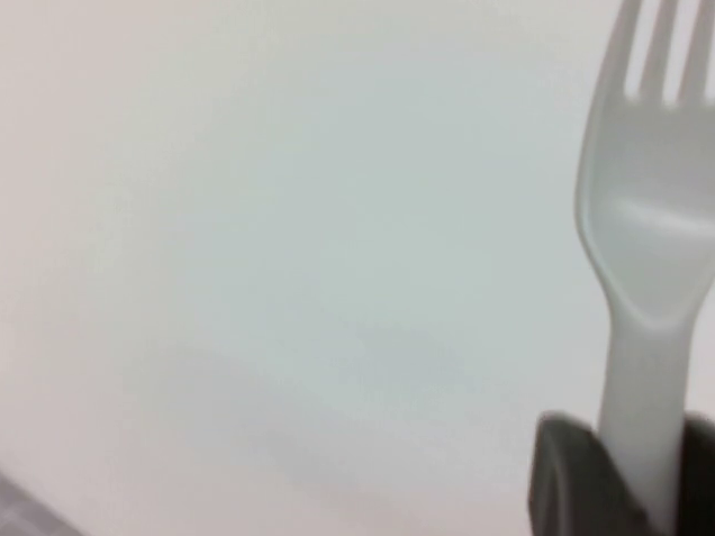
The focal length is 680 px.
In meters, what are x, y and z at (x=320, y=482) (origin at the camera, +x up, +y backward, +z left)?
(-0.139, -0.440, 0.024)

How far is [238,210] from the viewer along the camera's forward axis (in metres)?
0.424

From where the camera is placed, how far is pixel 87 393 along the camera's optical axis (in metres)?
0.535

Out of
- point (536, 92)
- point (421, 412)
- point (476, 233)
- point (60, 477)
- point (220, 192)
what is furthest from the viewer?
point (60, 477)

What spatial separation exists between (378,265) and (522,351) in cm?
9.1

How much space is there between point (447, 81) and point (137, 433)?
35.0cm

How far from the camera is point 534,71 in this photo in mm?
325

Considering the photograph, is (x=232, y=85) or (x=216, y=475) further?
(x=216, y=475)

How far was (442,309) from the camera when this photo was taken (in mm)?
374

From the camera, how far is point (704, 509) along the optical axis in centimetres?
10.3

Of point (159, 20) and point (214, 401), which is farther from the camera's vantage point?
point (214, 401)

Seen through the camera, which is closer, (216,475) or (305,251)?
(305,251)

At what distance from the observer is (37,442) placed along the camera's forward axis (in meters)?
0.581

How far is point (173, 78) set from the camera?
1.387 ft

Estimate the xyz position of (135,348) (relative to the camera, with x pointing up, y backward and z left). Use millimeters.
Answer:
(-59, -497, 162)

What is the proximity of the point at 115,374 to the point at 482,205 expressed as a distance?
0.315 metres

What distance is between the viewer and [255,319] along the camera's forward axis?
437mm

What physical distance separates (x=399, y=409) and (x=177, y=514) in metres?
0.224

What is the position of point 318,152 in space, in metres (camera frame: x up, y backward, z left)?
(0.066, -0.387, 0.022)

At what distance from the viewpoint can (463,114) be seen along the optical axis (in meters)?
0.344

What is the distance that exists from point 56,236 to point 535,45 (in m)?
0.369

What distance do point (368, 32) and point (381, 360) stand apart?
0.181 meters

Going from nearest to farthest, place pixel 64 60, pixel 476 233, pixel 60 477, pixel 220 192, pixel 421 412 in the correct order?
pixel 476 233, pixel 421 412, pixel 220 192, pixel 64 60, pixel 60 477
